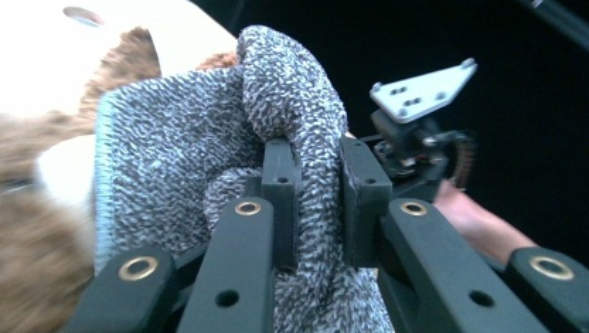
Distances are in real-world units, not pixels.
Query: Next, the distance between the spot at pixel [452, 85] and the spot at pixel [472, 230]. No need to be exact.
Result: 5 inches
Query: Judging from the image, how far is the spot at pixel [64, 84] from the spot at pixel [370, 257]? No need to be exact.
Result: 13 inches
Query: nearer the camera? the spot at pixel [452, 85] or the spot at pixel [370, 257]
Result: The spot at pixel [370, 257]
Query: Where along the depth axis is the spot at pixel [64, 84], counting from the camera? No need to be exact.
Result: 11 inches
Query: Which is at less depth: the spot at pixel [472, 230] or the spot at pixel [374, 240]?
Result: The spot at pixel [374, 240]
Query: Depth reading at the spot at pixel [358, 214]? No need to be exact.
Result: 3 inches
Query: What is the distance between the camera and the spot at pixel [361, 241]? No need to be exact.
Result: 3 inches
